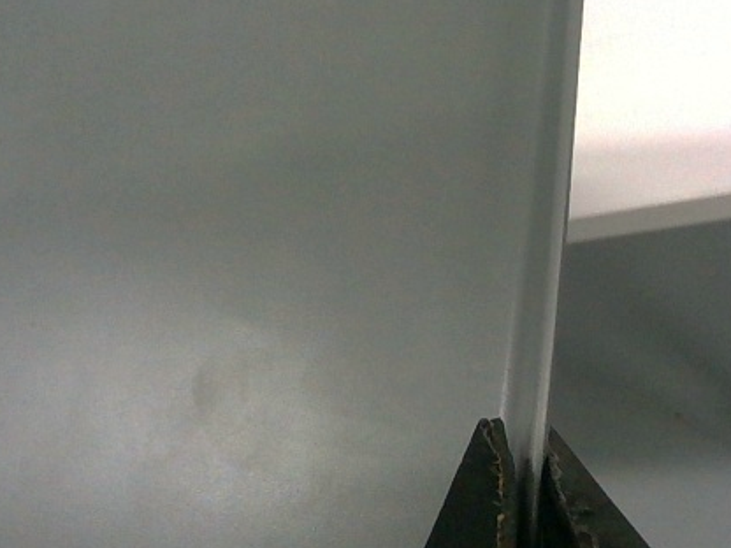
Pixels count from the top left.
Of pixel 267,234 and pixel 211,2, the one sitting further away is pixel 211,2.
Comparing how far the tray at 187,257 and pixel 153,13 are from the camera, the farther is pixel 153,13.
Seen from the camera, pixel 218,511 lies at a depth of 12.0 centimeters.
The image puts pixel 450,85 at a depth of 13.9 centimeters.
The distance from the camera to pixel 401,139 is 13.7 centimeters.
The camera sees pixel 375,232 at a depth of 13.0 centimeters.
